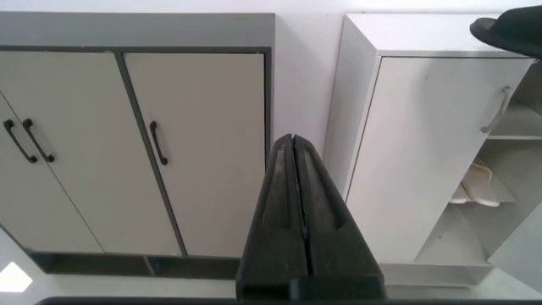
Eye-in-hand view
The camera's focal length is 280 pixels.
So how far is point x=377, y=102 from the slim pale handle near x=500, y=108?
About 23.7 centimeters.
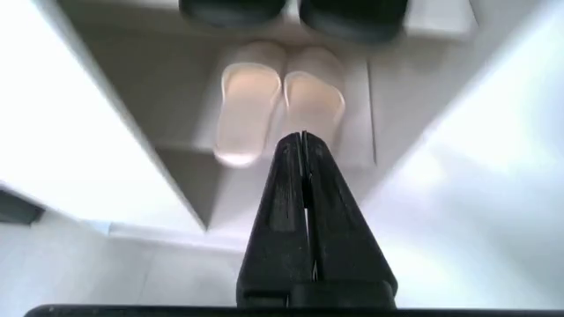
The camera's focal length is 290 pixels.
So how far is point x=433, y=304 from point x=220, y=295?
About 52.7 centimeters.
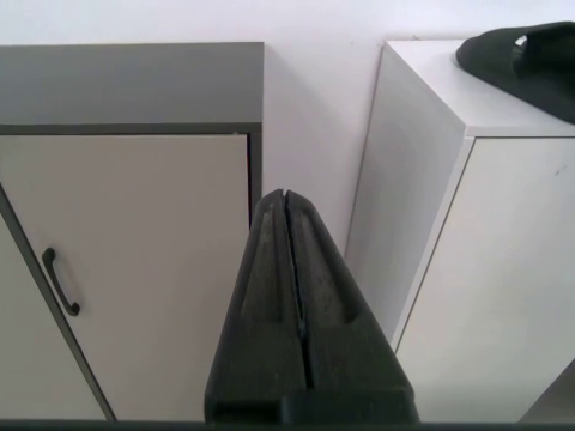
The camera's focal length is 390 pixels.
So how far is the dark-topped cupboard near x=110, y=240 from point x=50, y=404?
About 44.7 centimeters.
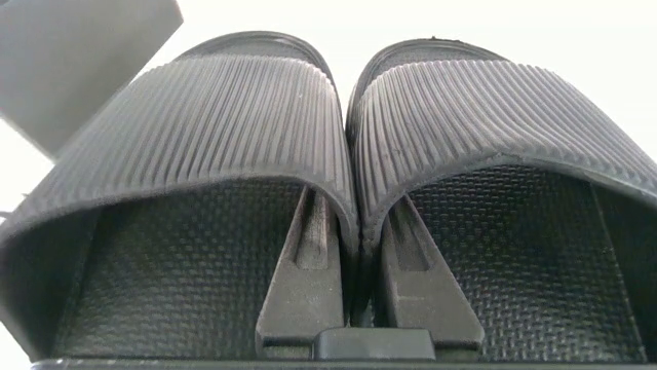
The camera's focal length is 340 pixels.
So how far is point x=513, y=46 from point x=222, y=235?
About 41.4 centimeters.
